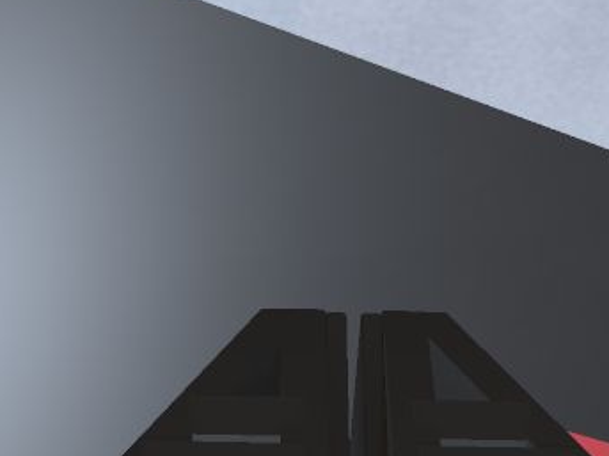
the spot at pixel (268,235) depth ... 141 mm
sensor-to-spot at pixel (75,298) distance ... 148 mm
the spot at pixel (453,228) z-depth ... 141 mm
